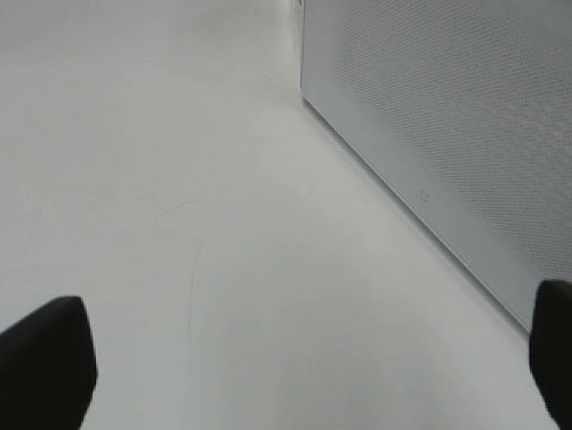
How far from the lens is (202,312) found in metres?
0.405

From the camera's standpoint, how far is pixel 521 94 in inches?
12.01

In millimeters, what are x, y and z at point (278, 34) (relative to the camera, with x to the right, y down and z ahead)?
(-9, -197, 617)

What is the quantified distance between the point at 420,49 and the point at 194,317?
238 millimetres

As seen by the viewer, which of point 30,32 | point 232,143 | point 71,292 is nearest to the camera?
point 71,292

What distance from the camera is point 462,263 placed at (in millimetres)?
428

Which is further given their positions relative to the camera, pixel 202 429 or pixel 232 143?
pixel 232 143

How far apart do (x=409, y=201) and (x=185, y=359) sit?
0.210 meters

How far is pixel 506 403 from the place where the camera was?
0.367 metres

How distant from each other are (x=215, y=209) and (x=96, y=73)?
21.5cm

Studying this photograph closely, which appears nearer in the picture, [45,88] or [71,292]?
[71,292]

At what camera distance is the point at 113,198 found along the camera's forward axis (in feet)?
1.539

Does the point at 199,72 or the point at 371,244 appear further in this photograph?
the point at 199,72

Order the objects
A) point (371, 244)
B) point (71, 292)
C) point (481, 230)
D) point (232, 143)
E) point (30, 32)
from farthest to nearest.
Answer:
point (30, 32) → point (232, 143) → point (371, 244) → point (71, 292) → point (481, 230)

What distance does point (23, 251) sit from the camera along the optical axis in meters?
0.435

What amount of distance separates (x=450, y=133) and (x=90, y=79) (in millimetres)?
365

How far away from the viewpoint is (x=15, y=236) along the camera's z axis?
17.48 inches

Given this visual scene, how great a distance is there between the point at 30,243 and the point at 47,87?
185 mm

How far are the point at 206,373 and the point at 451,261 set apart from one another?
7.96 inches

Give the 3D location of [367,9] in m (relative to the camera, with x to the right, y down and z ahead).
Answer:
(0.057, -0.144, 0.392)

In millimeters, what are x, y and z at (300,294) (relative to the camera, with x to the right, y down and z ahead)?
(11, 58, 416)

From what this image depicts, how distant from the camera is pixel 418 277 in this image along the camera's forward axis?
42.6cm

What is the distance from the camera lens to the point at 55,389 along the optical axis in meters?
0.108
